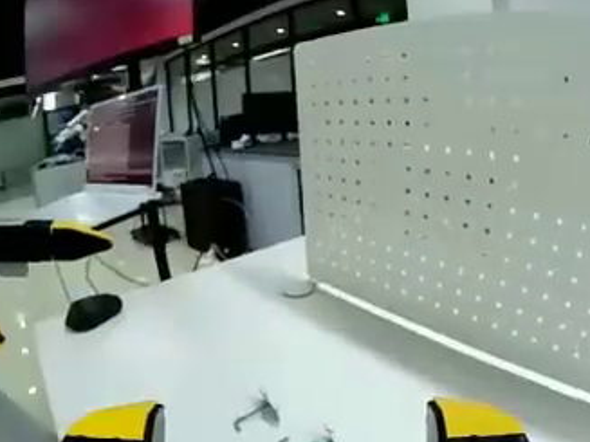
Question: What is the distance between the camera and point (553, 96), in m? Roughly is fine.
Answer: 0.27 m

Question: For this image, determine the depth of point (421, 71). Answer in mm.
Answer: 370 mm

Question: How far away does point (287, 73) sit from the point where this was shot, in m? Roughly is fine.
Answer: 4.50 m

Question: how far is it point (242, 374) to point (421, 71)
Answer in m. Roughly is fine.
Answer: 0.39 m

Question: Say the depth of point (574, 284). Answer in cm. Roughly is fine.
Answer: 29 cm

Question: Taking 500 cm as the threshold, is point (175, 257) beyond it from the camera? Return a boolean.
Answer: false

